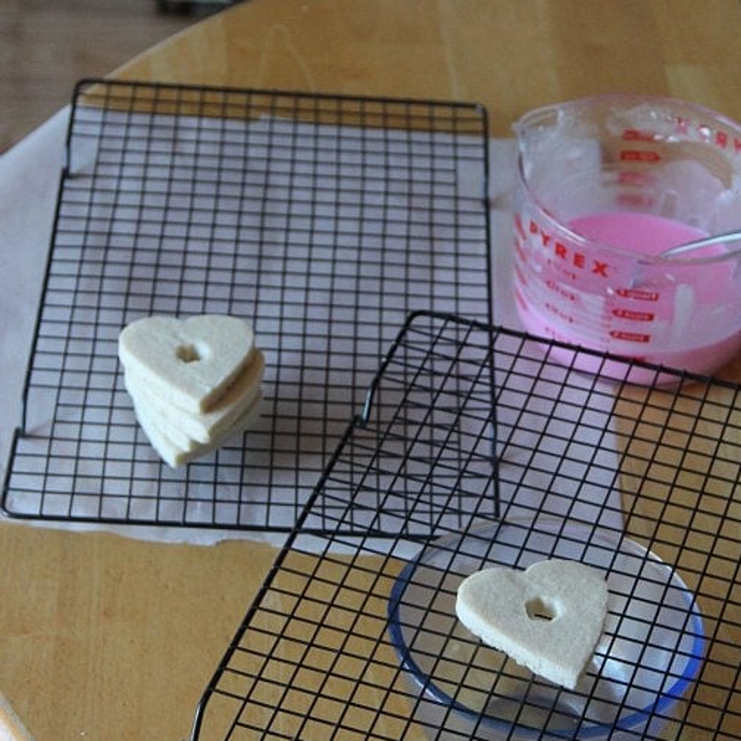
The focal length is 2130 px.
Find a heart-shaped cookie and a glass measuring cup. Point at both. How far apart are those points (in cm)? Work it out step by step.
Heart-shaped cookie: at (538, 615), depth ≈ 94.6 cm
Glass measuring cup: at (660, 237), depth ≈ 120.4 cm
Offset in the image plane ≈ 21.9 cm
Depth offset = 120.4 - 94.6 = 25.8 cm
Straight-line distance = sqrt(offset in the image plane^2 + depth offset^2) = sqrt(21.9^2 + 25.8^2) = 33.8 cm
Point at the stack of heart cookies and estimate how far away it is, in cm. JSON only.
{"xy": [191, 381], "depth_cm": 107.3}
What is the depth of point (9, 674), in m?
1.00
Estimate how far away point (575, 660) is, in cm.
91.8
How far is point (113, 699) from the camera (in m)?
0.99
